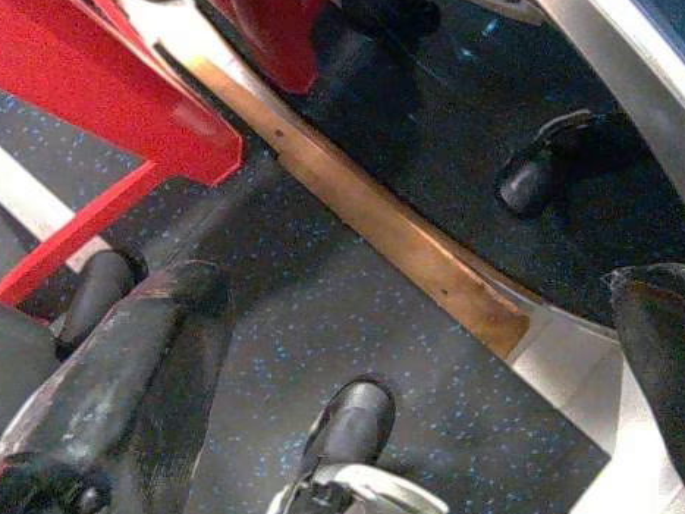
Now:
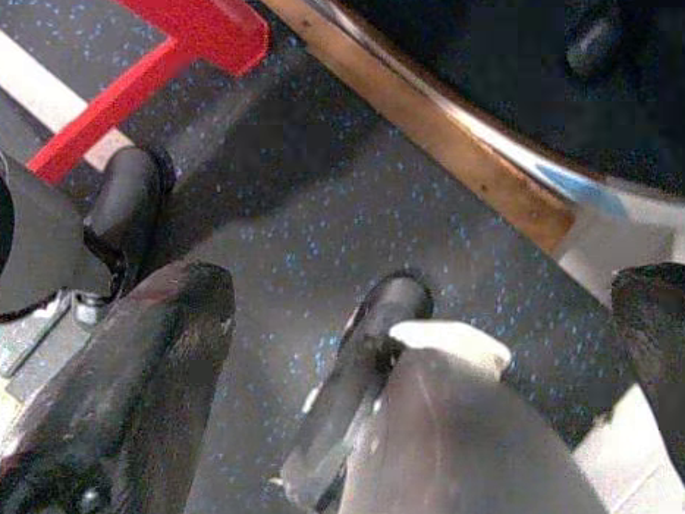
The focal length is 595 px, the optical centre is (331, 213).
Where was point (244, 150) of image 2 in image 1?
[216, 255]
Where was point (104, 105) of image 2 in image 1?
[87, 218]
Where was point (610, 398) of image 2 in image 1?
[565, 504]
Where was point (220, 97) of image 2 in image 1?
[195, 205]
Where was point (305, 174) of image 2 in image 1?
[275, 279]
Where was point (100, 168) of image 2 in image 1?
[77, 269]
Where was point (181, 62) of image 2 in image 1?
[159, 179]
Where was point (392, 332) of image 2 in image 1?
[340, 476]
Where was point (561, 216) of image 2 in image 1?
[516, 321]
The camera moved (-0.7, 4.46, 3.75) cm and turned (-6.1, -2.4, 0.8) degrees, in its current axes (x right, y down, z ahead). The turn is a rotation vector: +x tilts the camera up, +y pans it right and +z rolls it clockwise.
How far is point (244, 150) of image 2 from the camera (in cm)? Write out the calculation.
Match in image 1: (216, 255)
Lens distortion: small
Corrected for the turn = (216, 255) rotated by (6.1, 2.4, -0.8) degrees = (242, 193)
Disparity in y = 193 − 150 = 43 px
Pixels from centre = 193 − 213 = -20 px
Depth = (focal length × move down − pixels from centre × move ahead) ÷ disparity = (595 × 4.46 − (-20) × 3.75) ÷ 43 = (2653.7 − (-75)) ÷ 43 = 2728.7 ÷ 43 = 63.5 cm
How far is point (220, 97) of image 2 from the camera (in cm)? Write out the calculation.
Match in image 1: (195, 205)
Lens distortion: small
Corrected for the turn = (195, 205) rotated by (6.1, 2.4, -0.8) degrees = (220, 143)
Disparity in y = 143 − 97 = 46 px
Pixels from centre = 143 − 213 = -70 px
Depth = (focal length × move down − pixels from centre × move ahead) ÷ disparity = (595 × 4.46 − (-70) × 3.75) ÷ 46 = (2653.7 − (-262.5)) ÷ 46 = 2916.2 ÷ 46 = 63.4 cm
